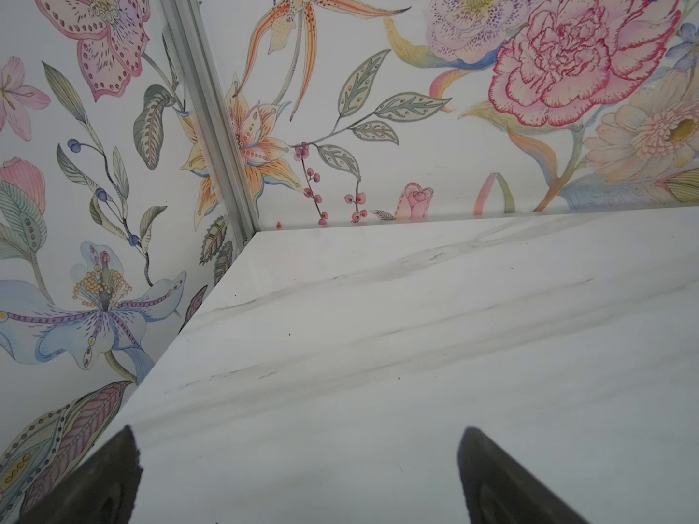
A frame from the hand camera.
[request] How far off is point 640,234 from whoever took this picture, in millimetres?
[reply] 369 millimetres
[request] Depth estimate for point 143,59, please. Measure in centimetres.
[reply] 35.1 centimetres
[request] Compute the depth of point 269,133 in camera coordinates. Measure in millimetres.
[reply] 469 millimetres
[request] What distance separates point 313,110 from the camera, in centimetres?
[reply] 44.6 centimetres
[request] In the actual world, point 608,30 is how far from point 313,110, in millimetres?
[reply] 315 millimetres
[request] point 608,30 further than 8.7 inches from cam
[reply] yes
